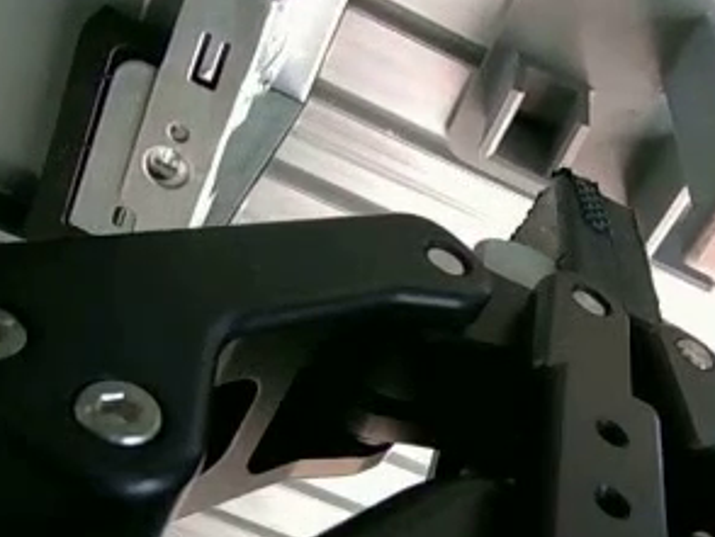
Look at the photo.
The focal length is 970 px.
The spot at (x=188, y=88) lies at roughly 20.3 centimetres from the camera.
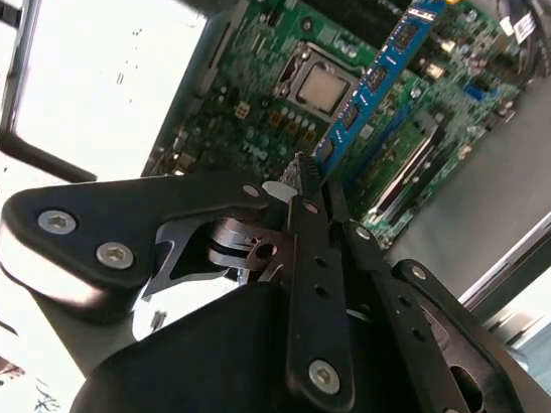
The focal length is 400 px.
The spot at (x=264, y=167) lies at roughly 39.7 centimetres from the camera.
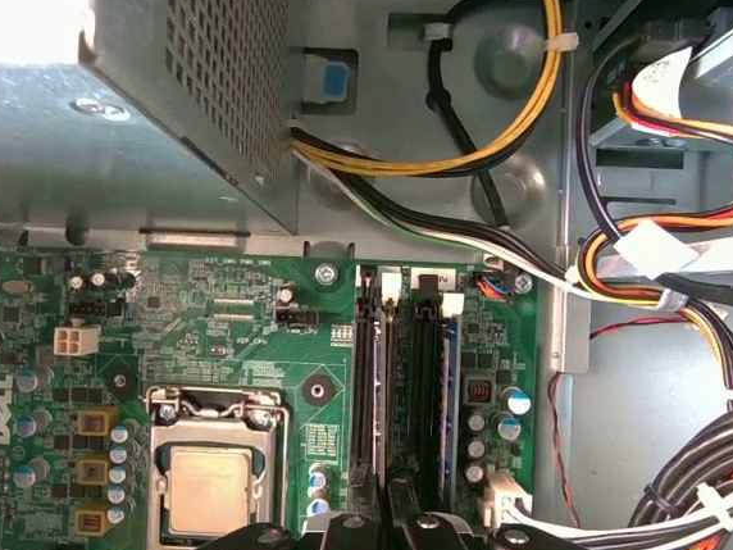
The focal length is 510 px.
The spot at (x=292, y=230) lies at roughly 19.0 centimetres from the camera.
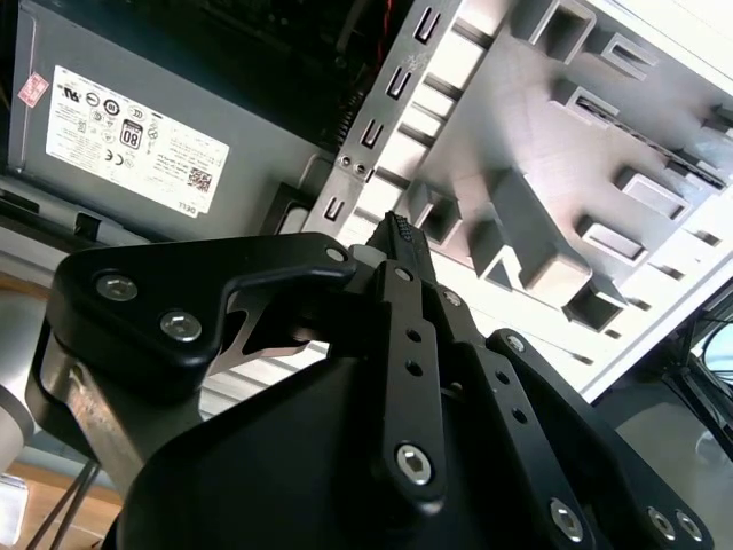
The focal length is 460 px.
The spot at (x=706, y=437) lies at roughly 105.3 centimetres from the camera.
